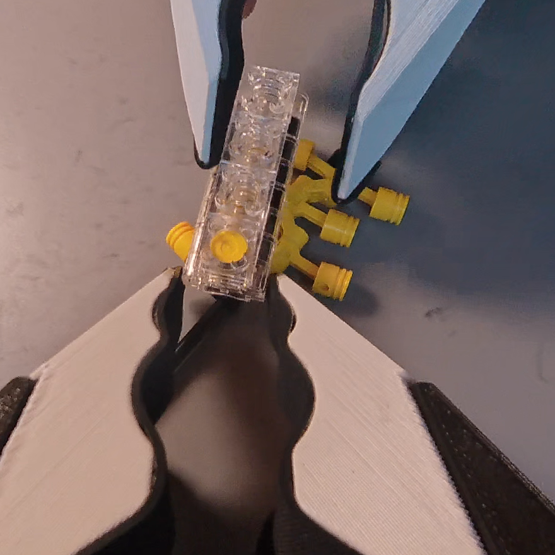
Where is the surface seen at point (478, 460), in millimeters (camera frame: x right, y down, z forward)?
(31, 29, 80)

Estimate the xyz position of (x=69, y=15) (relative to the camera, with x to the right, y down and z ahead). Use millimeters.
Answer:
(-81, -98, 200)

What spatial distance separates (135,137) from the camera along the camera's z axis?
0.589ft

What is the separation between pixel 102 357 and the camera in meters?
0.098

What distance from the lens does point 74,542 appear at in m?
0.061

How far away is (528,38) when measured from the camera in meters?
0.203

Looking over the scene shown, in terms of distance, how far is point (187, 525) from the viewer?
0.130 m

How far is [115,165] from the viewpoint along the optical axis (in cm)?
17.5

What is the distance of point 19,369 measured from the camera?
0.145 m

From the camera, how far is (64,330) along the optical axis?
0.495 ft

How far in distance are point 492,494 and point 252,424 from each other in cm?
8.0

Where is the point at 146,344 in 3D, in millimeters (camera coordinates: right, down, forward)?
(-28, 15, 102)

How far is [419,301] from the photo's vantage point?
16.1 cm
